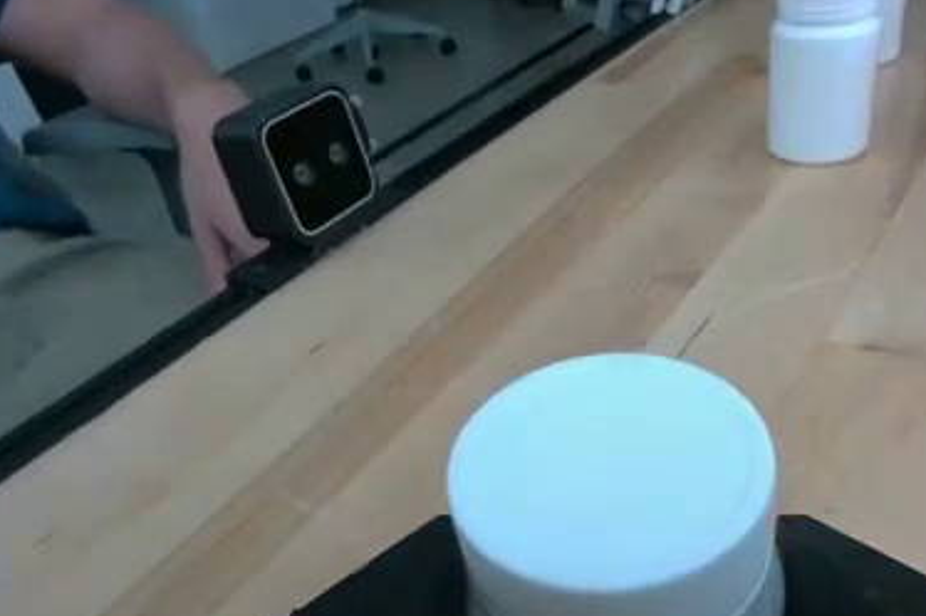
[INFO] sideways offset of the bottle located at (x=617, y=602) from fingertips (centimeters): left by 0.4
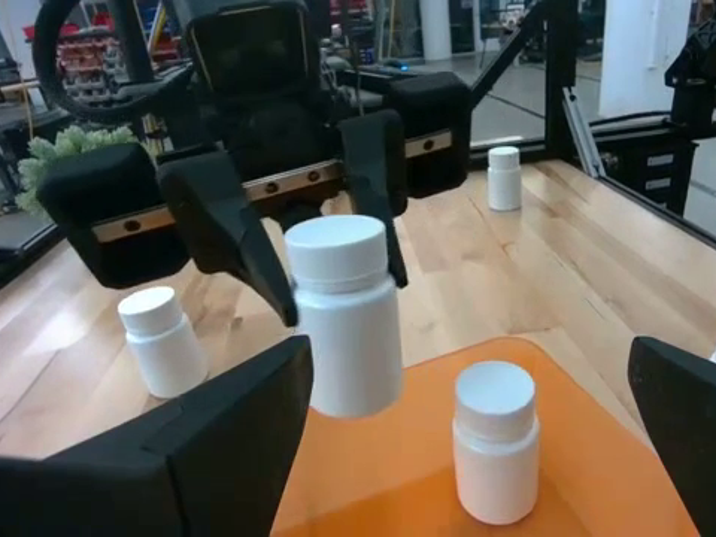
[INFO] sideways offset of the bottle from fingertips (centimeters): left by 3.8
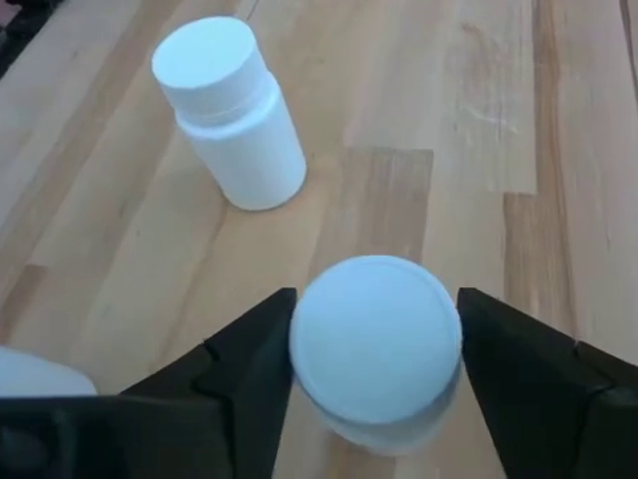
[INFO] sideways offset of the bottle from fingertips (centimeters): left by 0.4
